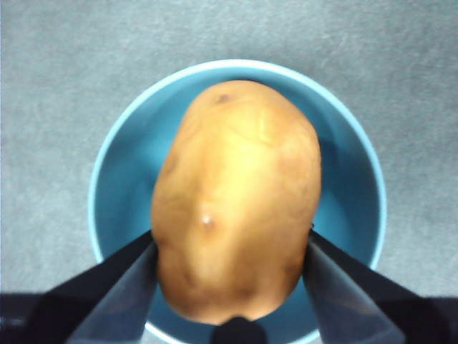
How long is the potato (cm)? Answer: 8.0 cm
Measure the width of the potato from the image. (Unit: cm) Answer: 5.4 cm
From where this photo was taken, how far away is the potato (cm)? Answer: 9.1 cm
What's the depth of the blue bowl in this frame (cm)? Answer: 14.8 cm
